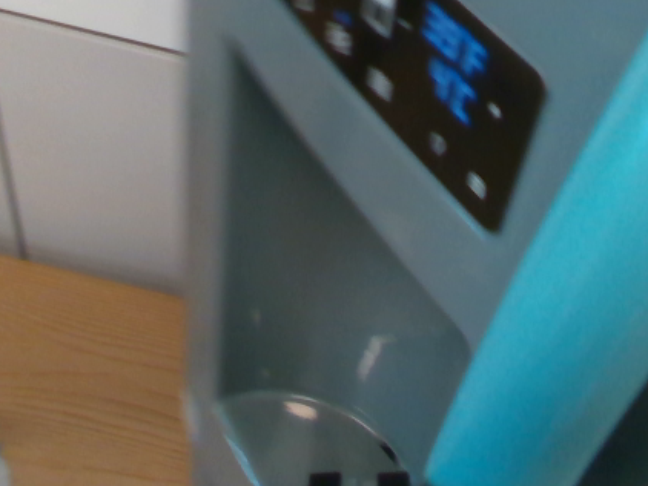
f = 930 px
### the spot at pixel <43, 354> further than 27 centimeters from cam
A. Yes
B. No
A. Yes

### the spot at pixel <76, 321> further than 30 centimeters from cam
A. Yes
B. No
A. Yes

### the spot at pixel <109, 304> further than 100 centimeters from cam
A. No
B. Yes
A. No

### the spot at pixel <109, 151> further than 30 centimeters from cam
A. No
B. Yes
B. Yes

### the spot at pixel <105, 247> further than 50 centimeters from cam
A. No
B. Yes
B. Yes

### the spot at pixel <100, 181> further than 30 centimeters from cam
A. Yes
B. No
A. Yes

